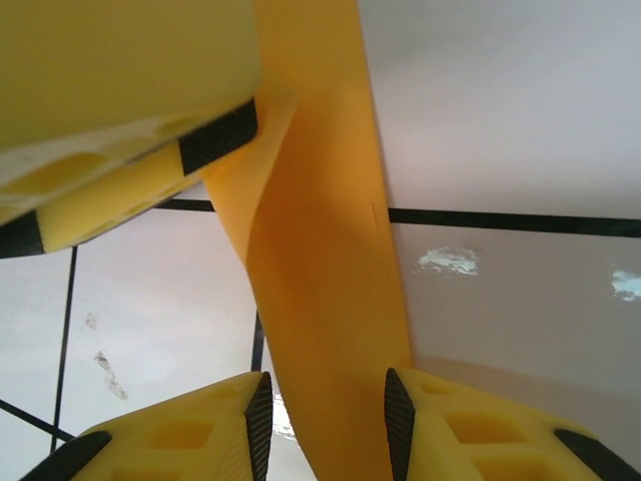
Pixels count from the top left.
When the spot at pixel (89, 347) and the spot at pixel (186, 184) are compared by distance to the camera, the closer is the spot at pixel (186, 184).
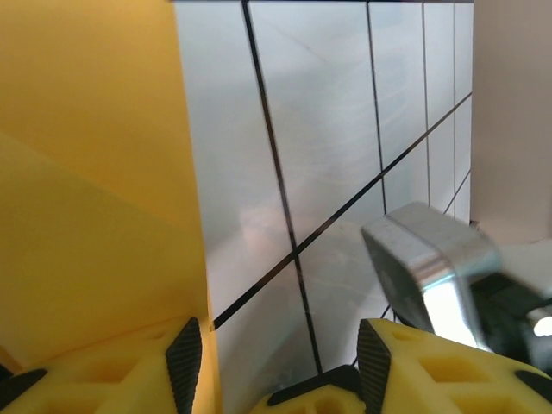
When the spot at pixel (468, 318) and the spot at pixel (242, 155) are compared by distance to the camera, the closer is the spot at pixel (468, 318).
